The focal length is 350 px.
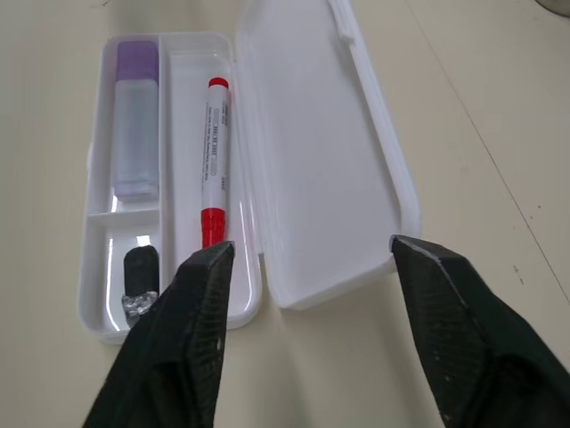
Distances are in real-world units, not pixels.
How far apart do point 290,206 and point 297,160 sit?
23mm

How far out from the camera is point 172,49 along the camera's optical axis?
0.25 metres

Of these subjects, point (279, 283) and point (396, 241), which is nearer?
point (396, 241)

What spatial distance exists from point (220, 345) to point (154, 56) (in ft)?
0.71

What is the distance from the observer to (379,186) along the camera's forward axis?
0.370 feet

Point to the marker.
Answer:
(215, 160)

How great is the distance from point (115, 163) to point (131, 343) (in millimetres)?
170

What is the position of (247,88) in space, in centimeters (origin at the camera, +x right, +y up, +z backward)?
(-2.3, 8.5, -23.5)

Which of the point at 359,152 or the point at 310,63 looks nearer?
the point at 359,152

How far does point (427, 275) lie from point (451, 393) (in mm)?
24

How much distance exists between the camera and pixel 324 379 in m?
0.17

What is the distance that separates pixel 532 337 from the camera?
0.06 metres

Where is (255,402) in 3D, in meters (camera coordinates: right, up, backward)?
(-0.013, -0.090, -0.165)

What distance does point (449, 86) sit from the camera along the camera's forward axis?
27.1 cm

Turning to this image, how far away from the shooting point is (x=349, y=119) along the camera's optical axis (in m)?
0.13

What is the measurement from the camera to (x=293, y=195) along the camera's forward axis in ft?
0.57

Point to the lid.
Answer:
(321,152)

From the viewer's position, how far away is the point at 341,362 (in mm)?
176

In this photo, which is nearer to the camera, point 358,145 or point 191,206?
point 358,145
